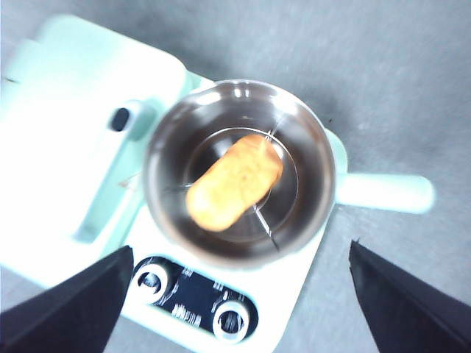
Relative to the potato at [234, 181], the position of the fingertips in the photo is lower.
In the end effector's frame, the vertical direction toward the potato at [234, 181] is down.
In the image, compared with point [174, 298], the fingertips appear higher.
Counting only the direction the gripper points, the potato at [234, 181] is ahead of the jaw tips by 14 centimeters.
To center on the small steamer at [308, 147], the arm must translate right.
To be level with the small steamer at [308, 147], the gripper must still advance 15 centimeters.
